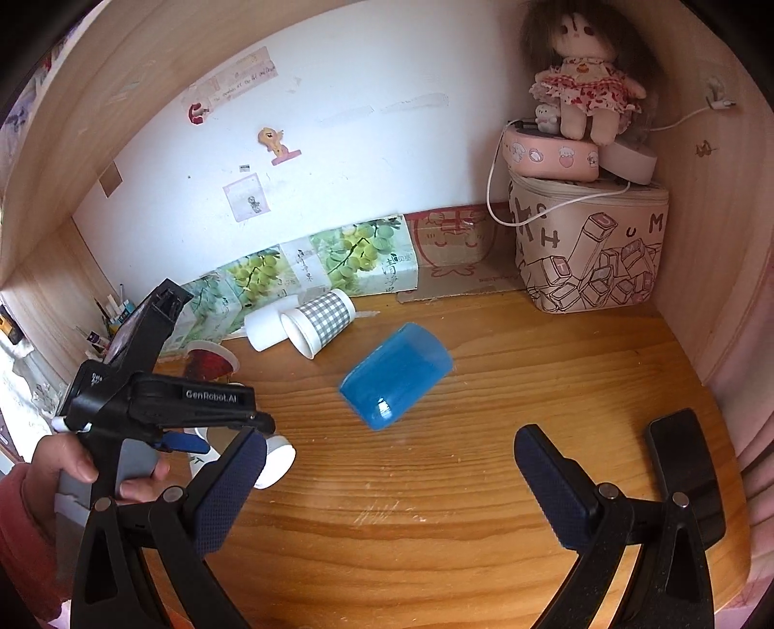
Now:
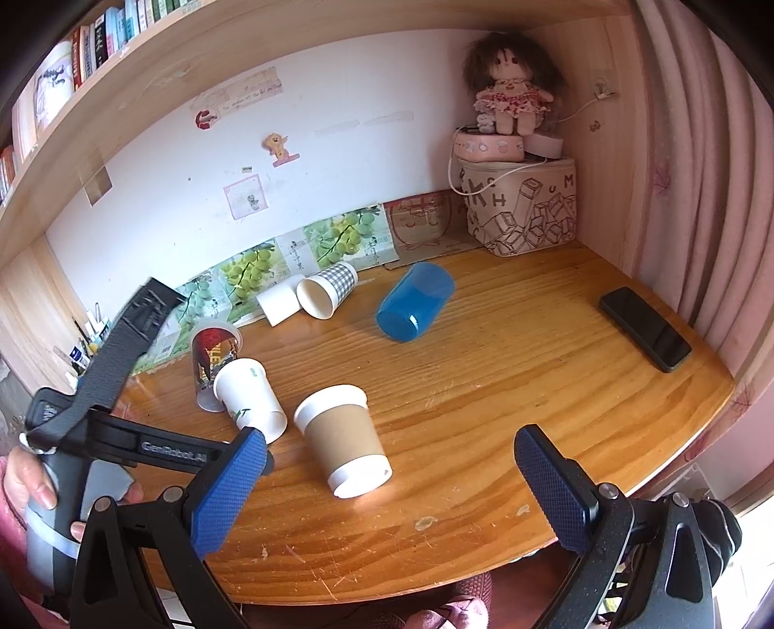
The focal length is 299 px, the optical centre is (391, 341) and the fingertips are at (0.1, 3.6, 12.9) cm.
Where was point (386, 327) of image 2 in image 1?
[349, 404]
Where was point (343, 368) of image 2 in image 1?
[298, 435]
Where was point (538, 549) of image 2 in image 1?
out of view
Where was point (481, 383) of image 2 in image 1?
[427, 517]
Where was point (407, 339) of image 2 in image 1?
[372, 424]
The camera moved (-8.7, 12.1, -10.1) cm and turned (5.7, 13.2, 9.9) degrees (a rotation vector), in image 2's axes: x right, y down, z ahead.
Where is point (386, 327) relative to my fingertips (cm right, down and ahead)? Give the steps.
Match in image 1: (349, 404)
Lens distortion: small
Without the rotation = (349, 404) rotated by (-5.7, -13.2, -9.9) degrees = (289, 454)
Shift in y = 454 - 327 = 127 px
Pixels from centre = 454 - 341 = 113 px
Depth = (focal length * move down - pixels from centre * move ahead) / shift = (299 * 12.1 - 113 * (-10.1)) / 127 = (3617.9 - (-1141.3)) / 127 = 4759.2 / 127 = 37.5 cm
Right of the camera = (x - centre x) * depth / focal length = (386 - 391) * 37.5 / 299 = -0.6 cm
Down from the camera = (y - centre y) * depth / focal length = (327 - 341) * 37.5 / 299 = -1.8 cm
Offset = (right, down, depth) - fingertips = (-0.6, -1.8, 37.5) - (0.1, 3.6, 12.9) = (-0.7, -5.4, 24.6) cm
Would the fingertips close on that exact spot? no
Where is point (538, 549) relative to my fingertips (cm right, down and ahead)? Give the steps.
Match in image 1: out of view, so can't triangulate
Depth: about 17.4 cm
Right of the camera: about 11.7 cm
Down from the camera: about 16.7 cm
Offset = (right, down, depth) - fingertips = (11.7, 16.7, 17.4) - (0.1, 3.6, 12.9) = (11.6, 13.1, 4.5) cm
Would the fingertips close on that exact spot? no
